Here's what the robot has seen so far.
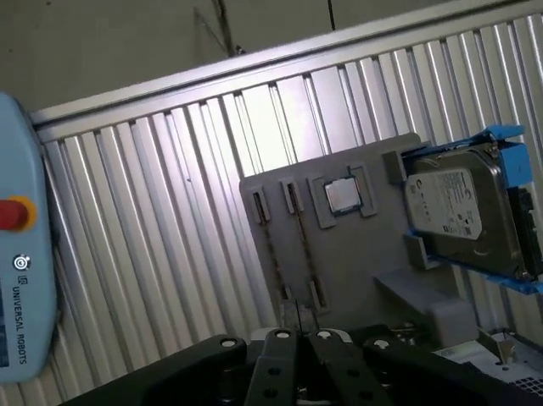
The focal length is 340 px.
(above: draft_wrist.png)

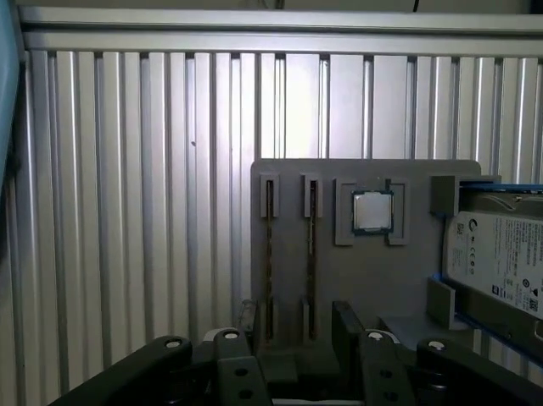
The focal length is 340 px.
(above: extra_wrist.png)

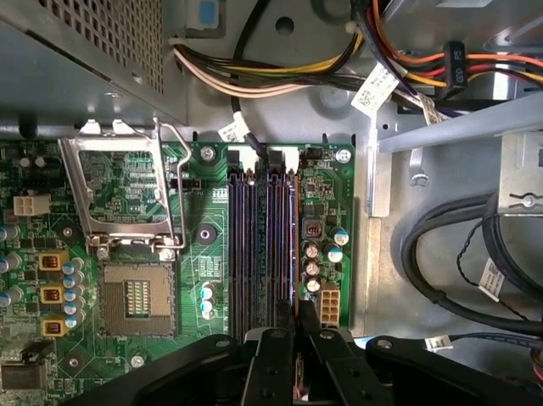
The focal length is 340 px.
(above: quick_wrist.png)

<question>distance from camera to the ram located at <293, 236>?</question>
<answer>Estimated at 173 mm.</answer>
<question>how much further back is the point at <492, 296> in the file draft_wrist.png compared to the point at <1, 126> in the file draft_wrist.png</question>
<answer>I'd say 58 mm.</answer>
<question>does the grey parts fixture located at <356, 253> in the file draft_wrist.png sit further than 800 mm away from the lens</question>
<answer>no</answer>
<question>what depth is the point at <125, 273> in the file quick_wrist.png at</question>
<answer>182 mm or so.</answer>
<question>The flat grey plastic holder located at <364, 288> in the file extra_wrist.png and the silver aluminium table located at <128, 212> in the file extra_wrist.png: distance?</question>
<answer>Close to 224 mm.</answer>
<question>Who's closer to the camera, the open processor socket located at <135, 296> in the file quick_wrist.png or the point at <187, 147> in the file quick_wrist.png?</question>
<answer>That would be the point at <187, 147> in the file quick_wrist.png.</answer>
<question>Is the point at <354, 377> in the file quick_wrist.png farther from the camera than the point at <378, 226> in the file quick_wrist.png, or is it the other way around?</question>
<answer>My answer is the point at <378, 226> in the file quick_wrist.png.</answer>
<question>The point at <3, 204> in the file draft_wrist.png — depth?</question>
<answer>Around 311 mm.</answer>
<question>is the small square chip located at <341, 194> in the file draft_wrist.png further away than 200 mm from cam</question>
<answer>yes</answer>
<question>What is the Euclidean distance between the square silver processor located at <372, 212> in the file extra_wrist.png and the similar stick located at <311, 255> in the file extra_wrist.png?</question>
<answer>They're about 64 mm apart.</answer>
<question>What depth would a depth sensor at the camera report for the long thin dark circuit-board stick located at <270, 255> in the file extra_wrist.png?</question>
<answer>The depth is 294 mm.</answer>
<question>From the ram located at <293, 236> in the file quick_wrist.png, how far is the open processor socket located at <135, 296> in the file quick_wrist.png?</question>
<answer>They're about 94 mm apart.</answer>
